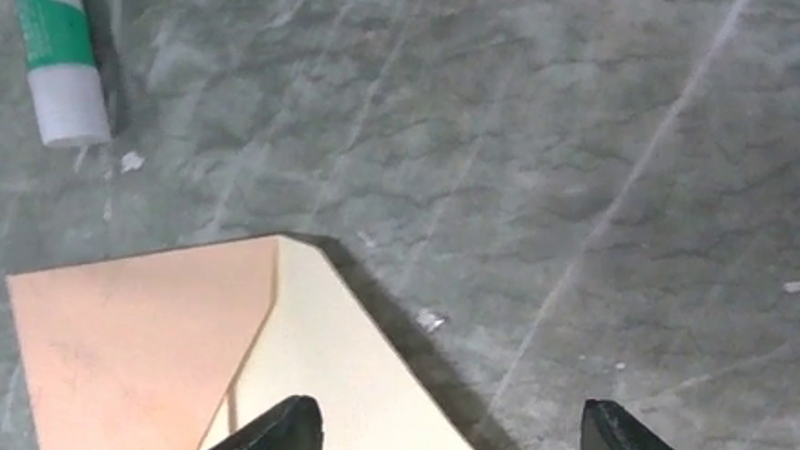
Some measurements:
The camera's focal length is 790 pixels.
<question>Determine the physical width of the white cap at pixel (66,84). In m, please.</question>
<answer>About 0.02 m.</answer>
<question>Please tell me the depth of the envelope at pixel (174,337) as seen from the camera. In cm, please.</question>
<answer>26 cm or so.</answer>
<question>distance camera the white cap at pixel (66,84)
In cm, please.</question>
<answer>About 24 cm from the camera.</answer>
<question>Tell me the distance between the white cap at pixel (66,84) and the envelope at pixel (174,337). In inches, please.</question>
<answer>My estimate is 3 in.</answer>
